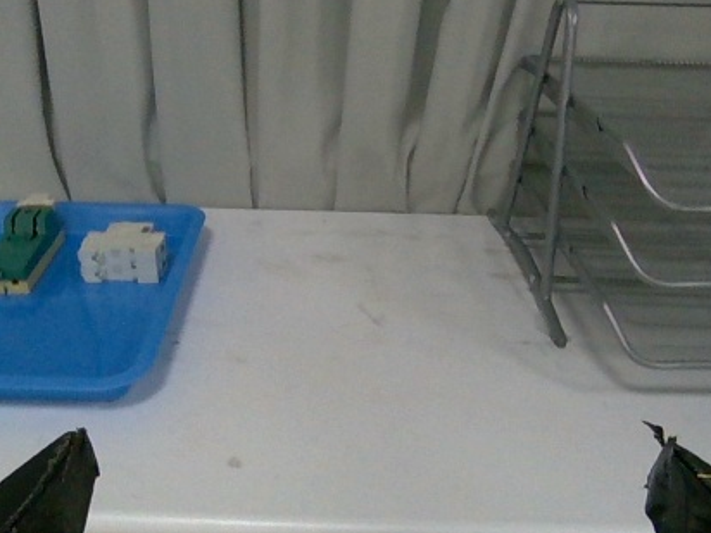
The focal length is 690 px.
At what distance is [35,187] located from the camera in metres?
0.754

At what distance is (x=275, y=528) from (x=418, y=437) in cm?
12.8

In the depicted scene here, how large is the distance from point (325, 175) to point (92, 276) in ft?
0.904

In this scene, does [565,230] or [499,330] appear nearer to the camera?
[499,330]

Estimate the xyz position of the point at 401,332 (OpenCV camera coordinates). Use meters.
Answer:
(0.039, 0.057, 0.600)

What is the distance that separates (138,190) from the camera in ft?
2.483

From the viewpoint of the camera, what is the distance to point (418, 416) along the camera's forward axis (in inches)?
19.89

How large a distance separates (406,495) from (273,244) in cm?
36.6

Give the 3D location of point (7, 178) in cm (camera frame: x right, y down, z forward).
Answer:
(-38.9, -9.9, 74.6)

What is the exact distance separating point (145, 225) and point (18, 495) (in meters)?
0.627

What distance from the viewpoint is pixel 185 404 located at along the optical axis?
49.9 cm

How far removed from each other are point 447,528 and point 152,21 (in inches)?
20.90

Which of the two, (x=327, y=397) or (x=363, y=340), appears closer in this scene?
(x=327, y=397)

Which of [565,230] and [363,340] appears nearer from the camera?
[363,340]

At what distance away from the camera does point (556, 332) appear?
0.601m

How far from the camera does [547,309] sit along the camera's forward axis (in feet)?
2.051

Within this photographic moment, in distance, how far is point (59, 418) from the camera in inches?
18.81

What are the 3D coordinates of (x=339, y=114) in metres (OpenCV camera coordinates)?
(-0.018, -0.160, 0.734)

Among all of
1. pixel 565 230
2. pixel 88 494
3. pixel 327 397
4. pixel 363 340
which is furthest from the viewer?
pixel 565 230

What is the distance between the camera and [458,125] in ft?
2.386

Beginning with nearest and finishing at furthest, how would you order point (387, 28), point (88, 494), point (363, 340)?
point (88, 494) < point (363, 340) < point (387, 28)

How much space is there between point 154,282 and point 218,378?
0.536ft

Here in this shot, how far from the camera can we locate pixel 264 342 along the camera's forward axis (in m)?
0.574
